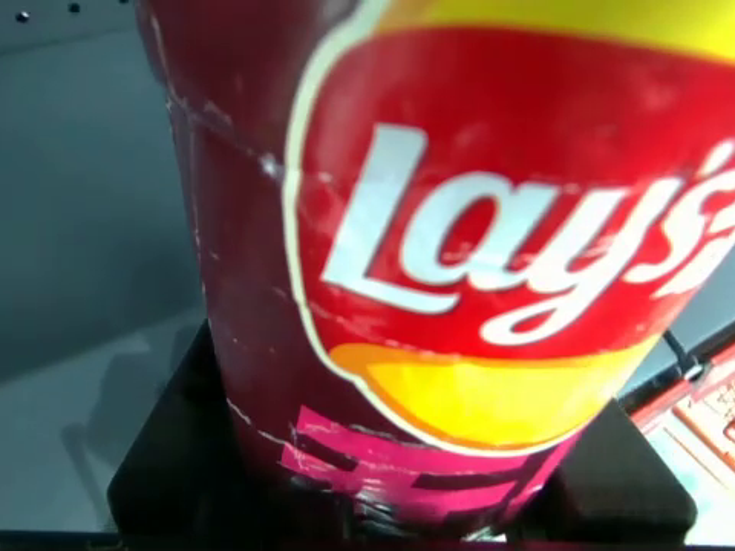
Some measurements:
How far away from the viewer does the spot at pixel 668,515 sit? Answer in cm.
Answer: 6.6 centimetres.
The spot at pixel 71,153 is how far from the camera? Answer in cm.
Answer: 20.6 centimetres.
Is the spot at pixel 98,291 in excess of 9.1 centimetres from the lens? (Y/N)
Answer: Y.
